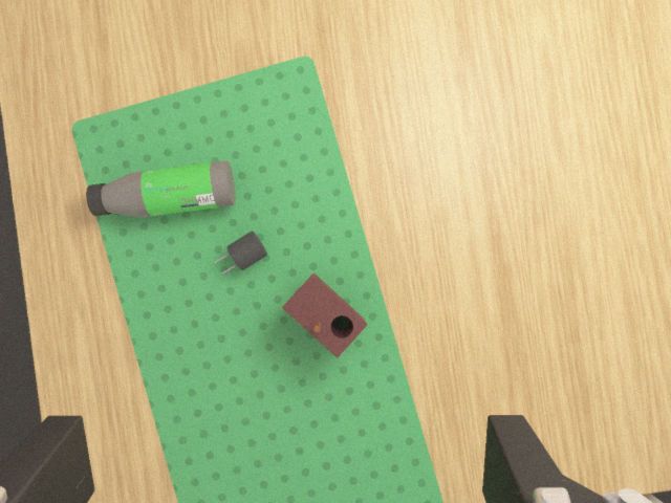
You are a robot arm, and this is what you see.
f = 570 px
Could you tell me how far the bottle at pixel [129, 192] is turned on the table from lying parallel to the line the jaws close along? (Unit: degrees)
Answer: about 7 deg
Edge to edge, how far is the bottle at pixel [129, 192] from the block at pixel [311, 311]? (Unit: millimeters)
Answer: about 100 millimetres
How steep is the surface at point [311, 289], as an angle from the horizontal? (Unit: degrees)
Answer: about 0 deg
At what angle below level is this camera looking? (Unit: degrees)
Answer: about 89 deg
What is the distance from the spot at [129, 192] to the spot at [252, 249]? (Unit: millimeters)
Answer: about 123 millimetres
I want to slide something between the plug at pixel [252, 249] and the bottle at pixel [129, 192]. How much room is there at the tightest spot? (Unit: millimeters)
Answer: about 29 millimetres
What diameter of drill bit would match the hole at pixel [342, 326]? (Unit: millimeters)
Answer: about 20 millimetres
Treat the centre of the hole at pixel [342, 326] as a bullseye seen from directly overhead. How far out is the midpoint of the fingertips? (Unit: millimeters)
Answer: about 23 millimetres
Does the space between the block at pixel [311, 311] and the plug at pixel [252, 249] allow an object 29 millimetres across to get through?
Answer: yes
